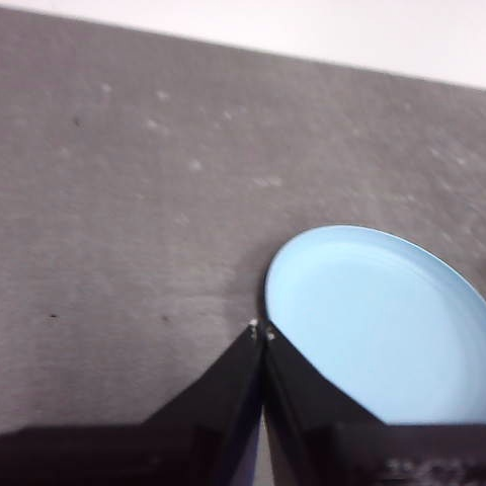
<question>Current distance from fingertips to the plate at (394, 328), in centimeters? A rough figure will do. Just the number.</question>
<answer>27</answer>
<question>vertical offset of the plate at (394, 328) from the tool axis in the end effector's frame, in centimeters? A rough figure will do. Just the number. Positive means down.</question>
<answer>13</answer>
